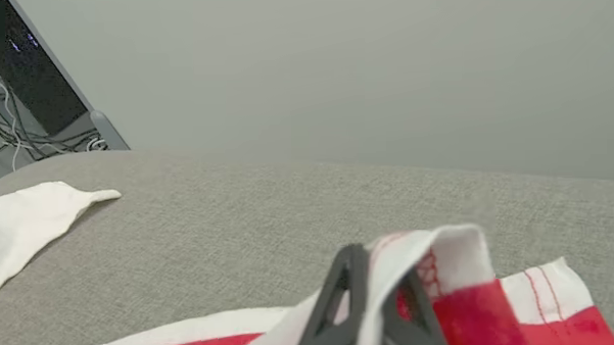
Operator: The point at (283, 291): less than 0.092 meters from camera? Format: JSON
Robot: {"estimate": false}
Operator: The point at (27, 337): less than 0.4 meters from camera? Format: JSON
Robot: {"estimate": true}
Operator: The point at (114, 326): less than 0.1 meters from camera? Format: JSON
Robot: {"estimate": false}
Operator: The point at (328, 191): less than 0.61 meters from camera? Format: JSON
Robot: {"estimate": true}
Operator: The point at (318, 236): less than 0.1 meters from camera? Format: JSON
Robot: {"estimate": false}
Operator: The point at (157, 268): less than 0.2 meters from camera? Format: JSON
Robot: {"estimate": false}
